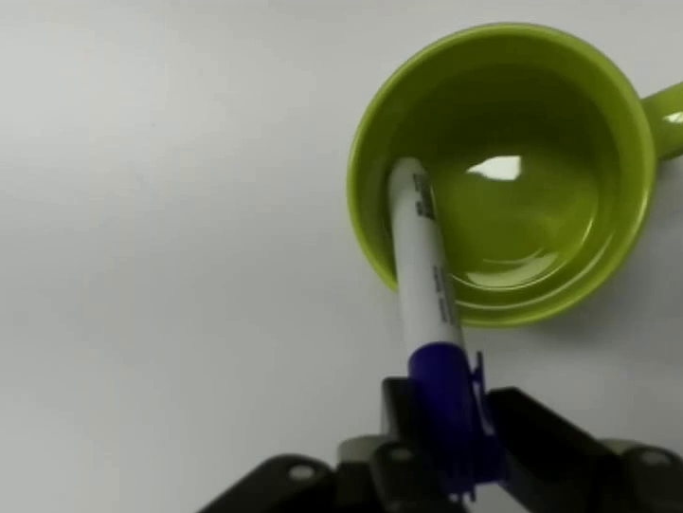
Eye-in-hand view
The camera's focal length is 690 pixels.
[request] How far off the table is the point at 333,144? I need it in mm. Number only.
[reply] 0
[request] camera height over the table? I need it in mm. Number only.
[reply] 298
